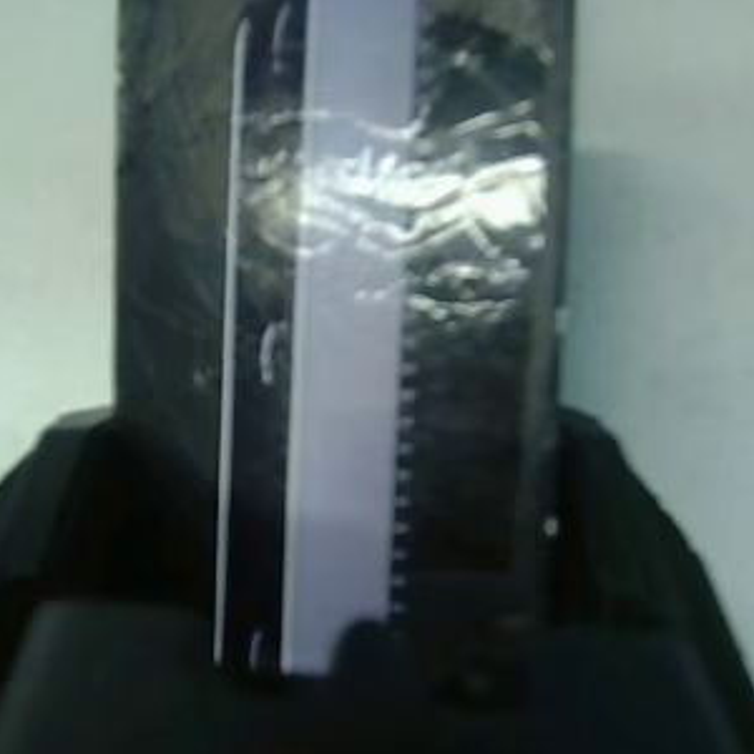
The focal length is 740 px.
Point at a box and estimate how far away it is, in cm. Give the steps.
Position in the image: (345, 46)
Opposite edges: (119, 269), (559, 277)
Apparent size = √((559 - 119)² + (277 - 269)²) = 440 px
Actual size ≈ 5.4 cm
Depth = focal length × actual size / apparent size = 740 × 5.4 / 440 = 9.1 cm
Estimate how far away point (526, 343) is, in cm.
8.3
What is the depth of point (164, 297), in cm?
9.4
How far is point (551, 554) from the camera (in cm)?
8.4
